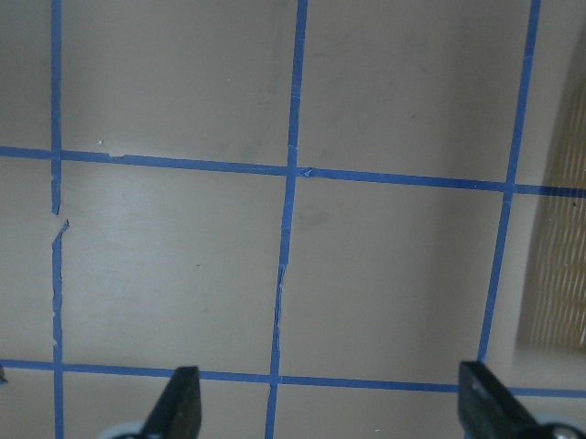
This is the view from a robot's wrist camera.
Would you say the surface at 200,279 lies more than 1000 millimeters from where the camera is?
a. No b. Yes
a
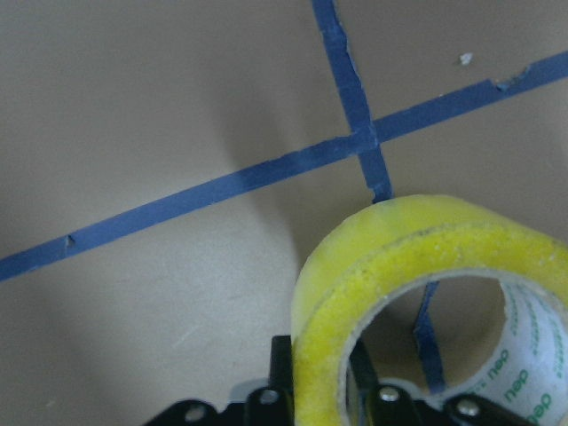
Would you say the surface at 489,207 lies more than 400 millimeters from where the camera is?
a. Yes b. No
b
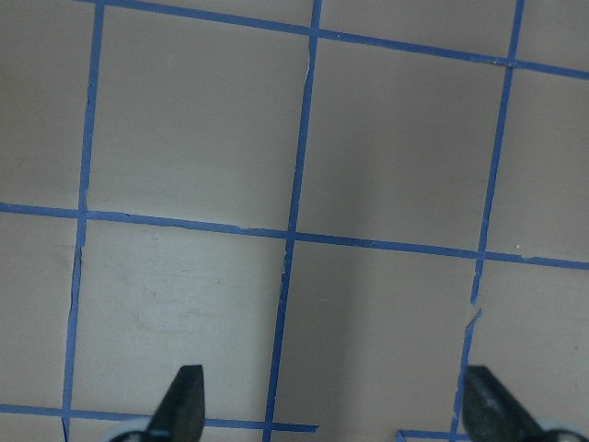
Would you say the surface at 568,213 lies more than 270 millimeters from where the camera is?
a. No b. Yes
b
